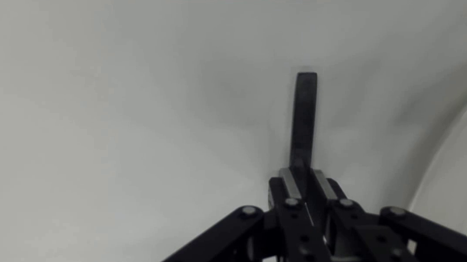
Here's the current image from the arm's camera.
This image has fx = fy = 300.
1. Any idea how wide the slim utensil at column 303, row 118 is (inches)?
Width-wise, the slim utensil at column 303, row 118 comes in at 0.5 inches.
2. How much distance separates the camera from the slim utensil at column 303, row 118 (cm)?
The range from the camera to the slim utensil at column 303, row 118 is 15.9 centimeters.
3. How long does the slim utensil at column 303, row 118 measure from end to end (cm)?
At full length, the slim utensil at column 303, row 118 measures close to 5.3 centimeters.
